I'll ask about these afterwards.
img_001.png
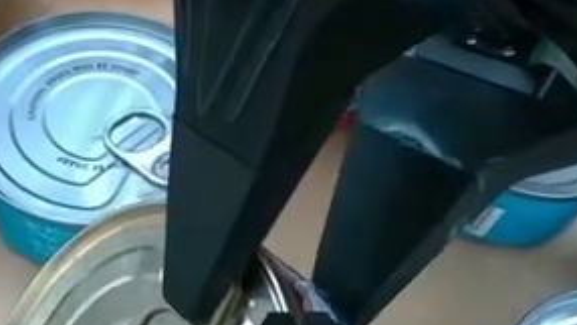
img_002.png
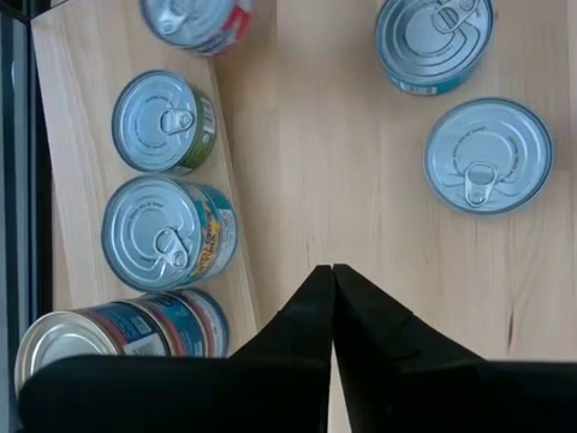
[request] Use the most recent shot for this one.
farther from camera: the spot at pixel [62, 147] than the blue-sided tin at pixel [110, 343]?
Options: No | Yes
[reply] Yes
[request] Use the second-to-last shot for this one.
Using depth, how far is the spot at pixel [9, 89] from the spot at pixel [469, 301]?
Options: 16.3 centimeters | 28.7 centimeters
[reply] 16.3 centimeters
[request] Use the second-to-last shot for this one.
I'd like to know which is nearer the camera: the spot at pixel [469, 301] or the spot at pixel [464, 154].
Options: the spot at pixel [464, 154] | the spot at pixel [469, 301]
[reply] the spot at pixel [464, 154]
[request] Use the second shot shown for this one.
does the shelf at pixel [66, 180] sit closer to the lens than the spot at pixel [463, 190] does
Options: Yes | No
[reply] No
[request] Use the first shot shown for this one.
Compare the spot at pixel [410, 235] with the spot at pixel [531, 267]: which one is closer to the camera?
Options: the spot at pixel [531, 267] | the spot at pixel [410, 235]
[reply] the spot at pixel [410, 235]
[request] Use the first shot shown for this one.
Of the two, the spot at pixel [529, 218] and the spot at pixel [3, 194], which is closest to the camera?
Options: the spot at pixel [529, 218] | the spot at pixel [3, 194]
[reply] the spot at pixel [3, 194]
